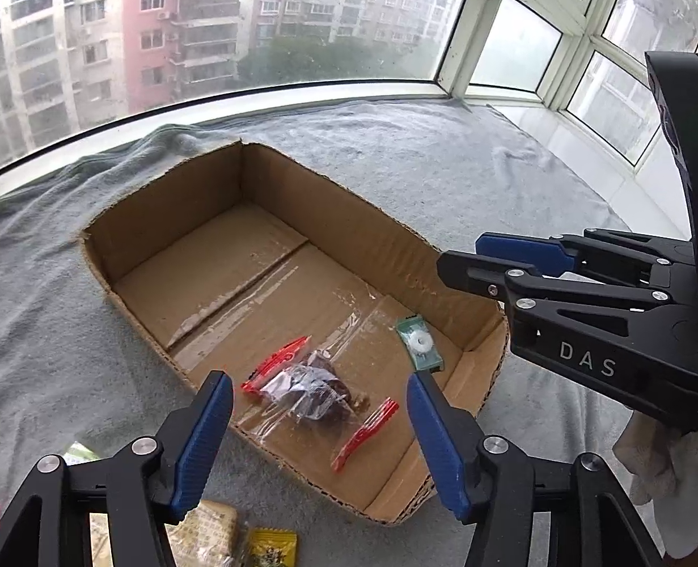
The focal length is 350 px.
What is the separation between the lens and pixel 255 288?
0.829 feet

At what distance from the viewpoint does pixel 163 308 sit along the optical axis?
0.730 ft

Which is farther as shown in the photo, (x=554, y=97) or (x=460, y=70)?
(x=554, y=97)

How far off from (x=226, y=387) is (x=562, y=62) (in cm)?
141.0

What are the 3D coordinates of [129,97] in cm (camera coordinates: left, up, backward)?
(25.7, 22.6, -31.4)

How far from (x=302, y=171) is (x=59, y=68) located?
1.010 feet

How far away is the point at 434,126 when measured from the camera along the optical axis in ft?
1.760

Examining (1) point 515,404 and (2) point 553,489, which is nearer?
(2) point 553,489

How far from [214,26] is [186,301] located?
0.343 metres

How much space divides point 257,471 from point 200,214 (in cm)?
20.6

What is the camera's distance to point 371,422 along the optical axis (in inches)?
7.50

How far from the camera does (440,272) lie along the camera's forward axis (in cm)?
16.2

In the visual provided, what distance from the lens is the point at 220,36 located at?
0.334 meters

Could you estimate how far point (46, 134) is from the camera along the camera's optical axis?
10.24 inches

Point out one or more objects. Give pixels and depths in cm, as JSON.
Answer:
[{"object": "yellow candy", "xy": [274, 565], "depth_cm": 14.1}, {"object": "cracker pack", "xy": [208, 551], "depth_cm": 11.7}, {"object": "open cardboard box", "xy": [191, 205], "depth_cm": 25.9}, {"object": "small green candy packet", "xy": [419, 344], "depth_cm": 24.8}]

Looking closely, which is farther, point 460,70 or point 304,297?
point 460,70

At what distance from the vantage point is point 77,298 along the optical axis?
0.688 ft

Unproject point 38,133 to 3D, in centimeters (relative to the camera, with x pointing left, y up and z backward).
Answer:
(35.0, 17.6, -25.1)
